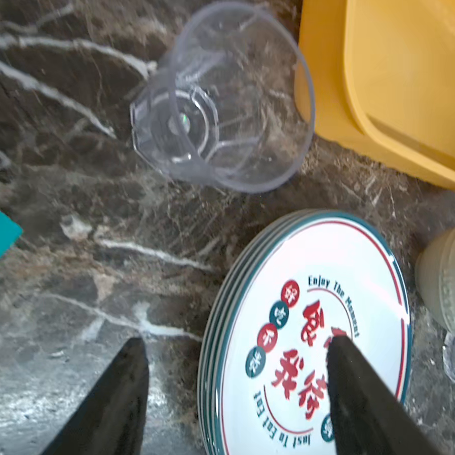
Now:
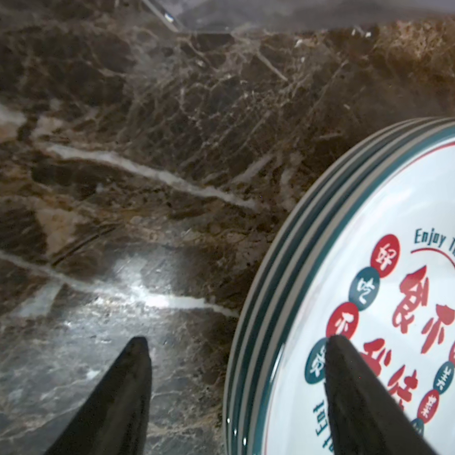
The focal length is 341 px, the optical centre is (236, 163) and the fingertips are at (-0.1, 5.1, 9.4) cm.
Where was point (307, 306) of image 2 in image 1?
[239, 323]
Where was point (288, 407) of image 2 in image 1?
[236, 393]
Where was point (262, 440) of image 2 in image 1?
[220, 416]
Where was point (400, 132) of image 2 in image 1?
[286, 220]
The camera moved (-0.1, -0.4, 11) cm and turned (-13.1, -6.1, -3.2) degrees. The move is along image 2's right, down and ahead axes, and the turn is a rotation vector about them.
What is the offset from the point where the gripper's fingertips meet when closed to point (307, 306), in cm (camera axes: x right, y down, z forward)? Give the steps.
Same point in image 1: (239, 323)
Lens distortion: small, but non-square pixels can throw off triangulation
Depth ~ 10.5 cm
Right of the camera ~ 2.2 cm
Down from the camera ~ 4.1 cm
From the fingertips = (right, down, depth) - fingertips = (2.2, 4.1, 10.5) - (-0.1, 5.1, 9.4) = (2.3, -1.0, 1.1) cm
Is that point where the fingertips would close? maybe
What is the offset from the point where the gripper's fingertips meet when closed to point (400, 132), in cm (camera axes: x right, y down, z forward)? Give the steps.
Same point in image 1: (286, 220)
Lens distortion: small
Corrected for the turn = (286, 220) rotated by (13.1, 6.1, 3.2) degrees = (322, 146)
Parallax in x = 322 - 400 = -78 px
Pixels from centre = 322 - 236 = 86 px
Depth = (focal length * move right - pixels from centre * move ahead) / parallax = (341 * (-0.1) - 86 * 11) / (-78) = (-34.1 - 946) / (-78) = -980.1 / (-78) = 12.6 cm
Right of the camera = (x - centre x) * depth / focal length = (400 - 236) * 12.6 / 341 = 6.1 cm
Down from the camera = (y - centre y) * depth / focal length = (132 - 163) * 12.6 / 341 = -1.1 cm
From the fingertips = (right, down, depth) - fingertips = (6.1, -1.1, 12.6) - (-0.1, 5.1, 9.4) = (6.2, -6.2, 3.2) cm
Is that point where the fingertips would close? no
